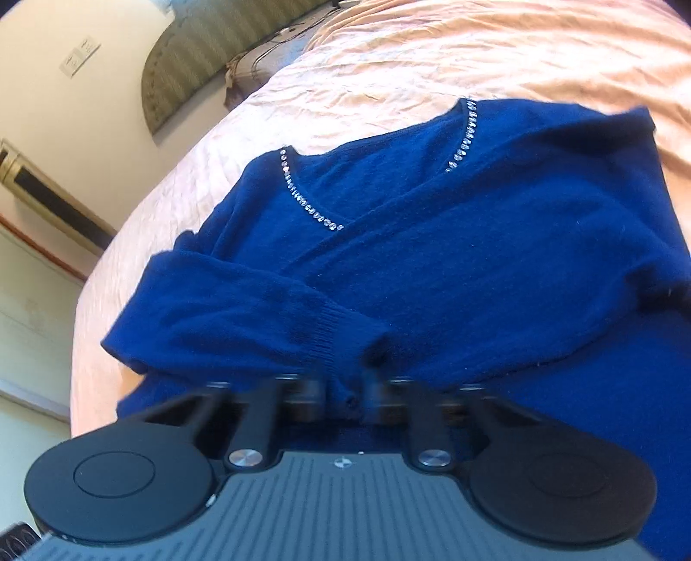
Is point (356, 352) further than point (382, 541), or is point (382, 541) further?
point (356, 352)

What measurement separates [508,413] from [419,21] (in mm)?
541

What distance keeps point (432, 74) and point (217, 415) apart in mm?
350

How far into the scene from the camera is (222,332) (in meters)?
0.178

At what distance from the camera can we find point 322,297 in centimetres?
16.6

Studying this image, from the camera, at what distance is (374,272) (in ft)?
0.617

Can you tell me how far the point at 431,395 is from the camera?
8.6cm

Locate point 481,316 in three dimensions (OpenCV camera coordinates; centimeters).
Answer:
(6.9, 1.3, 14.8)

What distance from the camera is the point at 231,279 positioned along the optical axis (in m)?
0.207

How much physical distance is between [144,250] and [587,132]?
0.499 metres

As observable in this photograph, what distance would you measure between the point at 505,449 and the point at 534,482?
11 mm

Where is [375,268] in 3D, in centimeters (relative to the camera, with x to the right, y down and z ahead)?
(2.0, -1.2, 18.9)

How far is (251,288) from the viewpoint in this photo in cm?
19.4

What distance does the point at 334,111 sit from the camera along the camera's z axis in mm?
317

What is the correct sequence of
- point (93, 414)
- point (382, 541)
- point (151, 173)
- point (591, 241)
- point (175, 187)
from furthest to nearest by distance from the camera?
point (151, 173)
point (175, 187)
point (93, 414)
point (591, 241)
point (382, 541)

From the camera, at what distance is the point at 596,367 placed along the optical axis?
0.355ft

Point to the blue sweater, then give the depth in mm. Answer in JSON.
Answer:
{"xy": [432, 258], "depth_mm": 176}

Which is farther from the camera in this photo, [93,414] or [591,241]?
[93,414]
